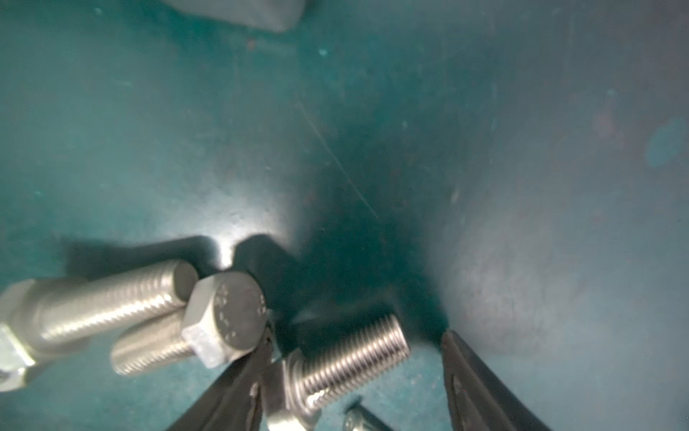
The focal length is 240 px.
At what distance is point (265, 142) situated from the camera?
0.076 meters

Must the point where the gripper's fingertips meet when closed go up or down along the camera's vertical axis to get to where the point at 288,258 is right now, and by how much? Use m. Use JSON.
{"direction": "up", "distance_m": 0.034}

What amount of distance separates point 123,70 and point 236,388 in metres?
0.091

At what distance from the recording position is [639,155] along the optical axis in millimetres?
80

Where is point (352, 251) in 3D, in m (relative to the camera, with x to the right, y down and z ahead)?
(-0.001, 0.014, 0.087)

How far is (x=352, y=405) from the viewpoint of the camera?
105mm

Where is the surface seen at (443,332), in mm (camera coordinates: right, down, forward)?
(35, 46, 96)

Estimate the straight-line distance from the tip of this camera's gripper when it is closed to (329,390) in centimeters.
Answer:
1.6

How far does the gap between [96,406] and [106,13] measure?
0.453 feet

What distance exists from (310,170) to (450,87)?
0.162 feet

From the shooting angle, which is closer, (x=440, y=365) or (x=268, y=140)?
(x=268, y=140)

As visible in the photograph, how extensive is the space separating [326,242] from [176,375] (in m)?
0.083

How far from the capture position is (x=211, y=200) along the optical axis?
0.266 feet

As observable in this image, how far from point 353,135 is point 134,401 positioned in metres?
0.136

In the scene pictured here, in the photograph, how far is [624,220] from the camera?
0.283 ft

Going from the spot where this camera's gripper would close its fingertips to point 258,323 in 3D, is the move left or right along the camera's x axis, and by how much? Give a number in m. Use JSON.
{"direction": "left", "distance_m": 0.031}

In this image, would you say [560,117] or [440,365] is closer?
[560,117]

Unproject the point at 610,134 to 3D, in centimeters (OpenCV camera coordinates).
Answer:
(8.3, -2.3, 7.8)

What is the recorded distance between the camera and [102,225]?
0.082m

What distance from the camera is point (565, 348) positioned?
0.330 ft

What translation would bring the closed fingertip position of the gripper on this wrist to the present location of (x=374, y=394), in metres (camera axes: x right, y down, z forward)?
(0.009, 0.024, 0.009)

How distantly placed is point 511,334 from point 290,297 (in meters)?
0.089

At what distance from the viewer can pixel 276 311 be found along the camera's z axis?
0.092m

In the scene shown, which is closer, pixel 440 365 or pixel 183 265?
pixel 183 265

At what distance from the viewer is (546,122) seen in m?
0.077
